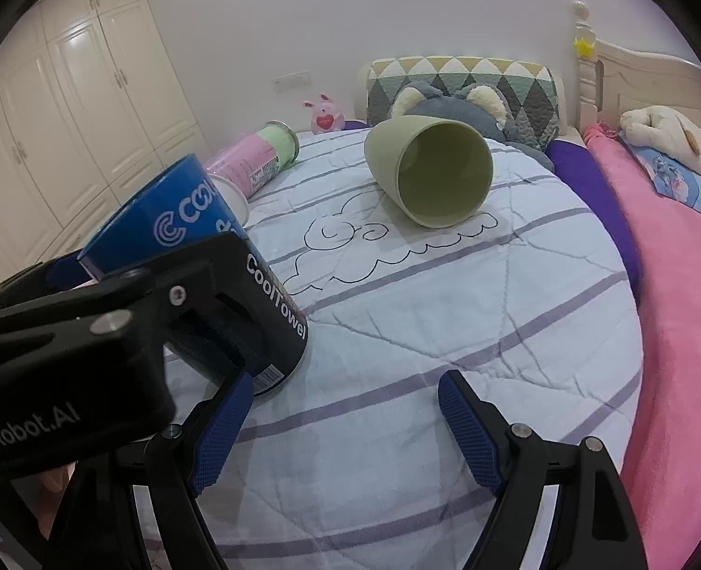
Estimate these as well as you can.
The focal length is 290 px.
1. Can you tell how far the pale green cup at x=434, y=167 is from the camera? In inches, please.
Roughly 8.4 in.
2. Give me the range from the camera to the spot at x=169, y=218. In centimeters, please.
The spot at x=169, y=218 sits about 7.8 cm away.
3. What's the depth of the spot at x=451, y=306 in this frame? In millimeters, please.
Approximately 148 mm.
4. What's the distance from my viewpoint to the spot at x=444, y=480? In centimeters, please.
Roughly 9.0 cm.
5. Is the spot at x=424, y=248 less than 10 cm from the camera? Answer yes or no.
no
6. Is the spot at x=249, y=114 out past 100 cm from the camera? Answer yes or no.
yes
